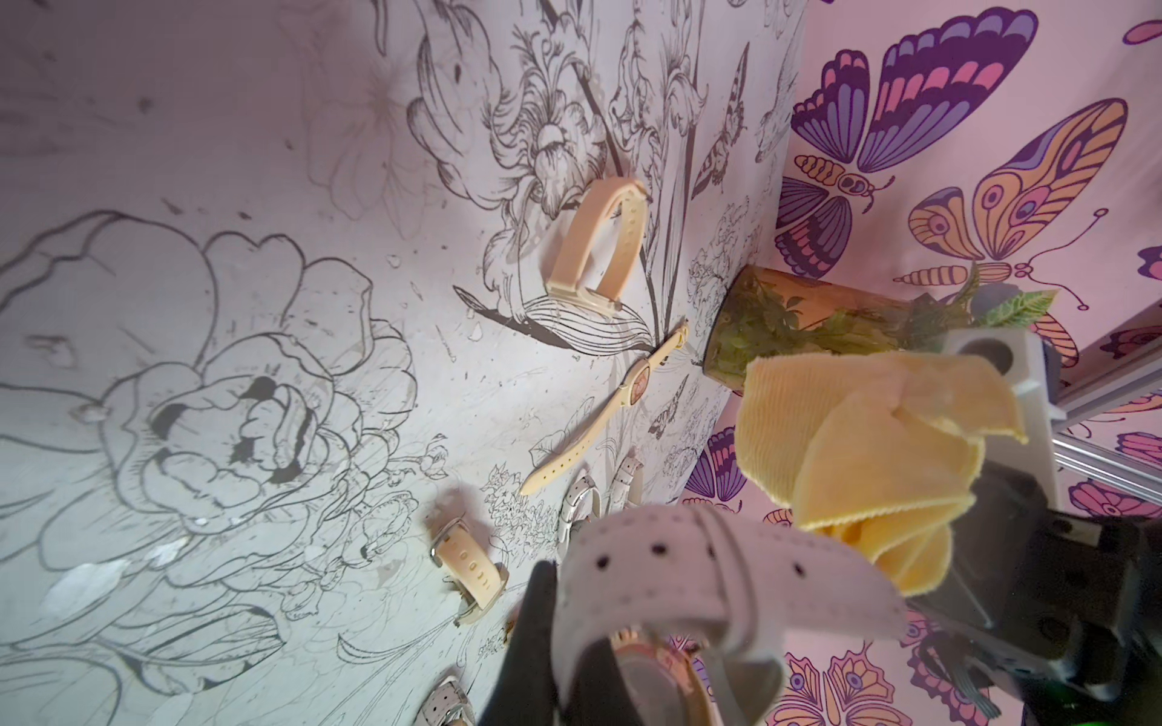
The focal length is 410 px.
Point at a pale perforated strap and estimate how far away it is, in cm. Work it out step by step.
Position in the image: (615, 192)
Endpoints: (579, 305), (626, 178)
Size in pixels = √((626 − 579)² + (305 − 178)²) = 135 px
Physical size ≈ 5.8 cm
Depth = focal length × physical size ÷ size in pixels = 410 × 5.8 ÷ 135 = 17.6 cm
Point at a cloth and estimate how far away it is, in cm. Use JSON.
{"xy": [861, 434], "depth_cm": 15.5}
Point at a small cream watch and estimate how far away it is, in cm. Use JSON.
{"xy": [631, 389], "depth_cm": 31.3}
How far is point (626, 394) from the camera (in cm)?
31.6
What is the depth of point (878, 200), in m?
0.487
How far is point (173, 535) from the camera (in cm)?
10.4
